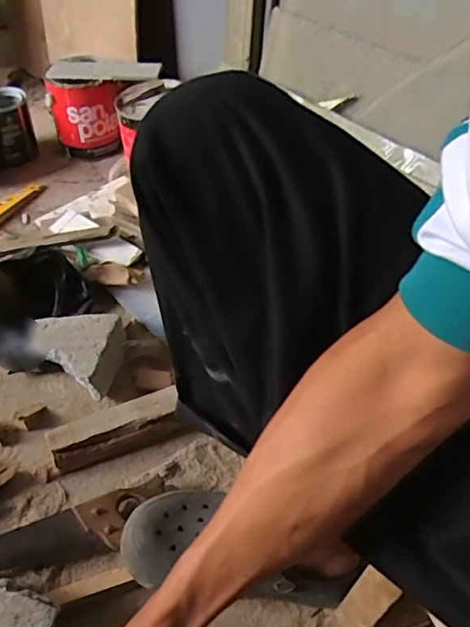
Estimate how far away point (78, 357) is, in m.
0.805
